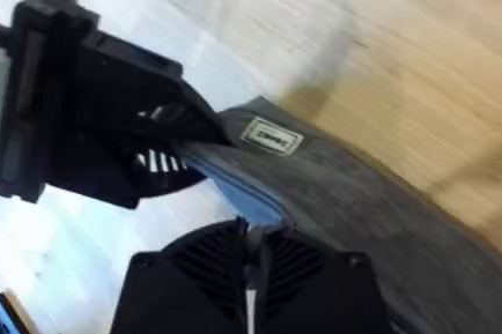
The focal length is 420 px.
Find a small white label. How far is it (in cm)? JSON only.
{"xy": [279, 140], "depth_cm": 27.0}
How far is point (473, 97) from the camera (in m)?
0.262
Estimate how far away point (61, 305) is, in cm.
44.9
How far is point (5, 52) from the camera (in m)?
0.189
